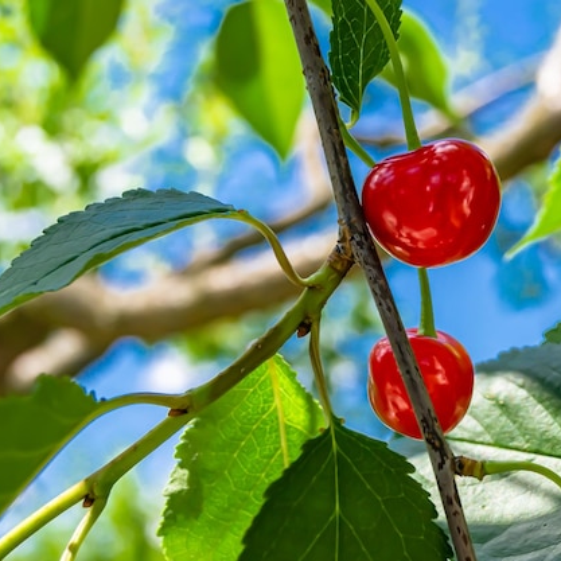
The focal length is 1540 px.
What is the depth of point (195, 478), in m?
0.24
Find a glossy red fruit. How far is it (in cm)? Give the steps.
Position in the image: (432, 202)
Edge pixels: (367, 223), (498, 180)
Size in pixels = sqrt((498 - 367)**2 + (223 - 180)**2) = 138 px
True size ~ 2.0 cm
Depth = focal length * true size / size in pixels = 1540 * 2.0 / 138 = 22.3 cm
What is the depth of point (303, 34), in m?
0.22
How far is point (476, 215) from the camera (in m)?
0.22
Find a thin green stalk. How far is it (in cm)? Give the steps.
Position in the image: (320, 373)
Edge pixels: (312, 322), (330, 428)
Size in pixels = sqrt((330 - 312)**2 + (428 - 322)**2) = 108 px
True size ~ 1.5 cm
Depth = focal length * true size / size in pixels = 1540 * 1.5 / 108 = 21.4 cm
